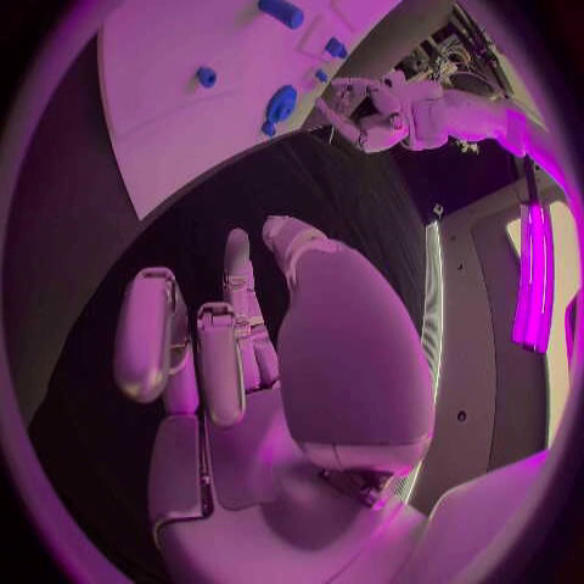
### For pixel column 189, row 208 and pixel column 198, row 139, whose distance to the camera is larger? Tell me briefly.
Farther: pixel column 189, row 208

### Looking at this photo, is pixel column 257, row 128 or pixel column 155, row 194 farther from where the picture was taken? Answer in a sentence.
I think pixel column 257, row 128.

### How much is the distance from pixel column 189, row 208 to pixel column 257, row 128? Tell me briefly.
Looks like 15.8 centimeters.

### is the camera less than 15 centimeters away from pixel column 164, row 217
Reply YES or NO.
NO.

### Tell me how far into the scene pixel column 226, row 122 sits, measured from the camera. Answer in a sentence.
That's 16.3 centimeters.

